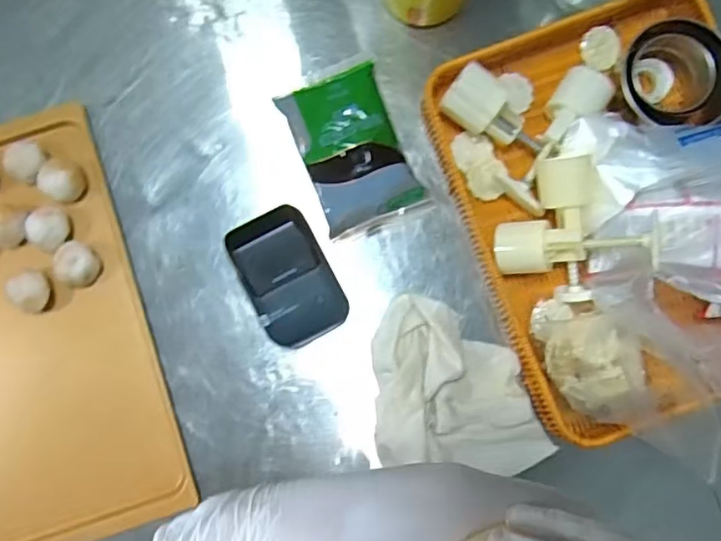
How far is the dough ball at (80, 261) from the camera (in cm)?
59.9
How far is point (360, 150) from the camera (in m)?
0.597
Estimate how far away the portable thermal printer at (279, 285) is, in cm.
59.8
